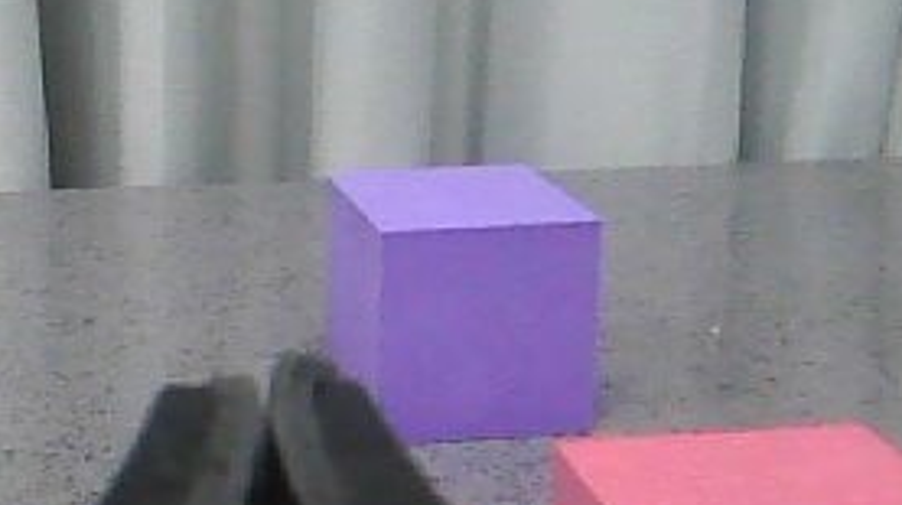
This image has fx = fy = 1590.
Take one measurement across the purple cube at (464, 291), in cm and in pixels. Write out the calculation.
Actual span ~ 7.8 cm
Edge pixels: (464, 167), (464, 438)
Span in pixels = 438 - 167 = 271 px
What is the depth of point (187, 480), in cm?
10.0
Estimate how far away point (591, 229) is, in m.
0.419
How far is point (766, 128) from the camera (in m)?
0.741
